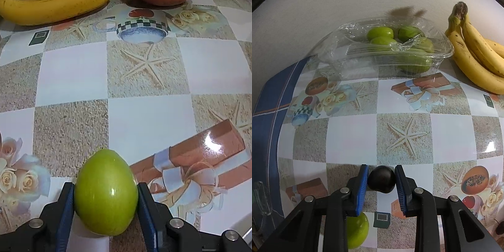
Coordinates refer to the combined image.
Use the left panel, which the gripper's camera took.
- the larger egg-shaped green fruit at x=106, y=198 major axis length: 5.3 cm
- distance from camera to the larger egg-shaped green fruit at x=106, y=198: 10.0 cm
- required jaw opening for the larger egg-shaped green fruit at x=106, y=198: 3.8 cm
